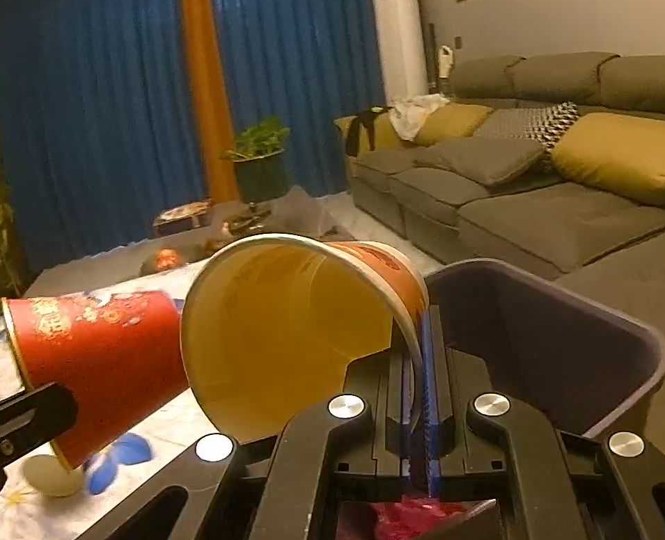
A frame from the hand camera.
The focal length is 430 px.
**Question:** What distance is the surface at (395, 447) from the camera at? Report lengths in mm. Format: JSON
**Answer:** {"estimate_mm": 76}

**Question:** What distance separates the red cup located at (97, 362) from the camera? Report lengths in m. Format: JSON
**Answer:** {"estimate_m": 0.151}

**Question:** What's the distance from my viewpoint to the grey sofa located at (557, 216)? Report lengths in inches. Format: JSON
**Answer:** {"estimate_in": 47.6}

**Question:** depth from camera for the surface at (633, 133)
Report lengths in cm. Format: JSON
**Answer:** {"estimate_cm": 119.4}

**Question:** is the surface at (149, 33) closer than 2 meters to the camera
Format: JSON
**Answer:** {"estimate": false}

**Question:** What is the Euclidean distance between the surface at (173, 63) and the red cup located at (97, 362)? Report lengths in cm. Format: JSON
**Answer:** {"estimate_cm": 324.5}

